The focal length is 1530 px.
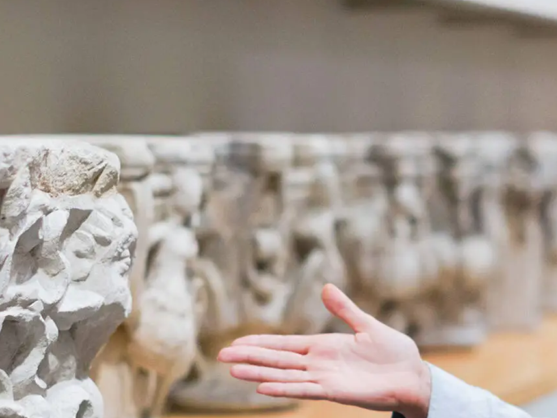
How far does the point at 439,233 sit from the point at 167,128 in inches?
28.0

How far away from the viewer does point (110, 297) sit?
1.86 m

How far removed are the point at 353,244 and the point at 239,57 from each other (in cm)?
50

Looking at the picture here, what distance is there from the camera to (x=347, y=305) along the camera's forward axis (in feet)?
5.21

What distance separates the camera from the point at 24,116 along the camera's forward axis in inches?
105

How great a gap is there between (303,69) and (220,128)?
37cm

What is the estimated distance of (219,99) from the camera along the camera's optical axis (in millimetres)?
3228

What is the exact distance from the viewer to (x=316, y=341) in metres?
1.61

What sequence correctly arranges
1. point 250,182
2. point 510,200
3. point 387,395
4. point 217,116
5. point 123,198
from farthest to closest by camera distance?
point 510,200 > point 217,116 > point 250,182 > point 123,198 > point 387,395

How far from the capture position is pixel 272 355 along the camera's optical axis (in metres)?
1.59

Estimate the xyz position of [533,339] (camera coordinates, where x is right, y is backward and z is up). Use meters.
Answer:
(0.62, -3.71, -0.32)

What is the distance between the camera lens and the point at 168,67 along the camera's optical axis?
3.06 metres

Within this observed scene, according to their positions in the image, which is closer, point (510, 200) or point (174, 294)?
point (174, 294)

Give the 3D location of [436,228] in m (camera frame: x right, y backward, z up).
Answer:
(0.36, -3.44, -0.04)

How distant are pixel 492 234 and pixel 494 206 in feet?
0.25

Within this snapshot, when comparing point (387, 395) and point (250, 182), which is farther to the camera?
point (250, 182)

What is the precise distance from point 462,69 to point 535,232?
0.71 m

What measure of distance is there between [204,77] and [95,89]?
1.27ft

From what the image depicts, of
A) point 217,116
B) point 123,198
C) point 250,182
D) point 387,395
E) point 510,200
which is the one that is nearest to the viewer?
point 387,395

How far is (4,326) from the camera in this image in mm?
1735

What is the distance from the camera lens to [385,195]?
319 centimetres

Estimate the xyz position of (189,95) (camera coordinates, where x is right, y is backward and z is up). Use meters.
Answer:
(-0.18, -3.13, 0.23)
